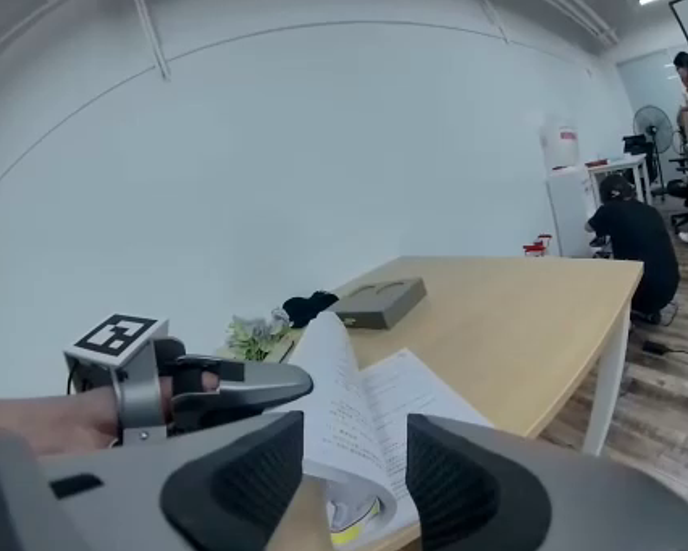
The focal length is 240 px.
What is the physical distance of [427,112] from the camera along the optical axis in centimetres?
129.3

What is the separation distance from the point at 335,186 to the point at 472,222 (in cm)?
89.3

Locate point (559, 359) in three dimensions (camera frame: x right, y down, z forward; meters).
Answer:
(0.278, 0.103, 0.237)

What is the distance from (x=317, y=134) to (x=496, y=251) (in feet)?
4.373

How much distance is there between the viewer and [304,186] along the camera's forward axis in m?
1.100

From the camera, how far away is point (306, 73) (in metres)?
1.074

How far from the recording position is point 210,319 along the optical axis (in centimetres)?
99.4

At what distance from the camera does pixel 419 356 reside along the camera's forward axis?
0.390 m

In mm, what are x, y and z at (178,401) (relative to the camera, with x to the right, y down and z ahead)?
(-115, 84, 138)

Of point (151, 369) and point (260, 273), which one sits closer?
point (151, 369)

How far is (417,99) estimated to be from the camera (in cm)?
127.1

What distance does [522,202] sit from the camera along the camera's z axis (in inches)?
62.17

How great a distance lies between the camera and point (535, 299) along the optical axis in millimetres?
384

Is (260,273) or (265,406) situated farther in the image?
(260,273)

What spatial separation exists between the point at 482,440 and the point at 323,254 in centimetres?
109.3

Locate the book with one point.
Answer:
[362, 407]

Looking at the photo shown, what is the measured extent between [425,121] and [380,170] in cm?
47.7

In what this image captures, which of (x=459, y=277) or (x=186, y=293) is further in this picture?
(x=186, y=293)
